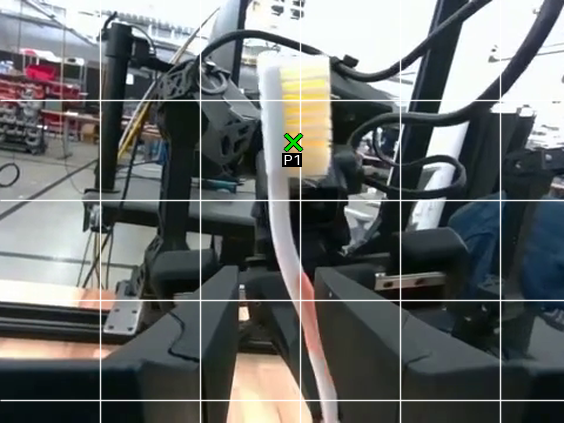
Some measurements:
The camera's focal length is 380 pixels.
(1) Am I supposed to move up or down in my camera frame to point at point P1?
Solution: up
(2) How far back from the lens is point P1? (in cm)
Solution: approximately 9.6 cm
